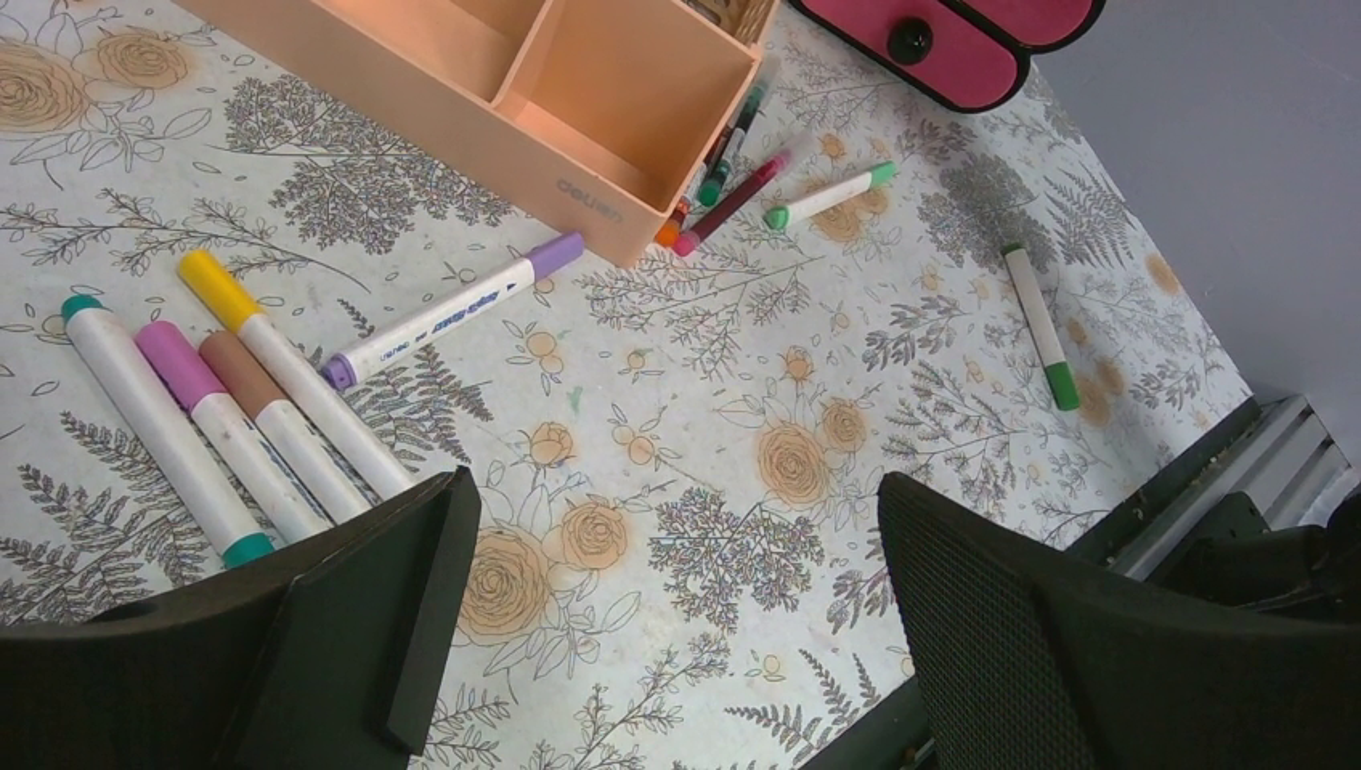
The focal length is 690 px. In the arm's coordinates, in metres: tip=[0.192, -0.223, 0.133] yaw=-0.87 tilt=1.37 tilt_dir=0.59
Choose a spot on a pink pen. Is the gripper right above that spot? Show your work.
Pink pen: pixel (801, 145)
Spot straight below the gripper: (521, 583)
Gap right in the image: about 0.138 m
Gap up in the image: about 0.269 m
Image right, in the arm's axes = (cos(yaw), sin(yaw)) = (cos(-0.87), sin(-0.87)) = (0.645, -0.764)
Image up, in the arm's axes = (-sin(yaw), cos(yaw)) = (0.764, 0.645)
Move = gap right * image right + gap up * image up = 0.138 * (0.645, -0.764) + 0.269 * (0.764, 0.645) = (0.295, 0.068) m
Goal = tip + move = (0.192, -0.223) + (0.295, 0.068) = (0.487, -0.155) m
Length of the move = sqrt(0.295^2 + 0.068^2) = 0.303 m
Lined up (within 0.02 m)? 0.303 >= 0.02, so no
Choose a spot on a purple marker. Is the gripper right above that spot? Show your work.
Purple marker: pixel (238, 441)
Spot straight below the gripper: (521, 583)
Gap right in the image: about -0.096 m
Gap up in the image: about 0.033 m
Image right, in the arm's axes = (cos(yaw), sin(yaw)) = (cos(-0.87), sin(-0.87)) = (0.645, -0.764)
Image up, in the arm's axes = (-sin(yaw), cos(yaw)) = (0.764, 0.645)
Move = gap right * image right + gap up * image up = -0.096 * (0.645, -0.764) + 0.033 * (0.764, 0.645) = (-0.037, 0.095) m
Goal = tip + move = (0.192, -0.223) + (-0.037, 0.095) = (0.155, -0.128) m
Length of the move = sqrt((-0.037)^2 + 0.095^2) = 0.102 m
Lined up (within 0.02 m)? 0.102 >= 0.02, so no
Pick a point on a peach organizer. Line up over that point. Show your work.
Peach organizer: pixel (568, 97)
Spot straight below the gripper: (521, 583)
Gap right in the image: about -0.008 m, after correcting for the viewing angle (in raw pixels, the point is right of the landing spot)
Gap up in the image: about 0.224 m
Image right, in the arm's axes = (cos(yaw), sin(yaw)) = (cos(-0.87), sin(-0.87)) = (0.645, -0.764)
Image up, in the arm's axes = (-sin(yaw), cos(yaw)) = (0.764, 0.645)
Move = gap right * image right + gap up * image up = -0.008 * (0.645, -0.764) + 0.224 * (0.764, 0.645) = (0.166, 0.151) m
Goal = tip + move = (0.192, -0.223) + (0.166, 0.151) = (0.358, -0.072) m
Length of the move = sqrt(0.166^2 + 0.151^2) = 0.224 m
Lined up to begin with (within 0.02 m)? 0.224 >= 0.02, so no
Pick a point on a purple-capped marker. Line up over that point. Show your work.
Purple-capped marker: pixel (437, 320)
Spot straight below the gripper: (521, 583)
Gap right in the image: about -0.045 m
Gap up in the image: about 0.092 m
Image right, in the arm's axes = (cos(yaw), sin(yaw)) = (cos(-0.87), sin(-0.87)) = (0.645, -0.764)
Image up, in the arm's axes = (-sin(yaw), cos(yaw)) = (0.764, 0.645)
Move = gap right * image right + gap up * image up = -0.045 * (0.645, -0.764) + 0.092 * (0.764, 0.645) = (0.041, 0.094) m
Goal = tip + move = (0.192, -0.223) + (0.041, 0.094) = (0.233, -0.129) m
Length of the move = sqrt(0.041^2 + 0.094^2) = 0.103 m
Lined up to begin with (within 0.02 m)? 0.103 >= 0.02, so no
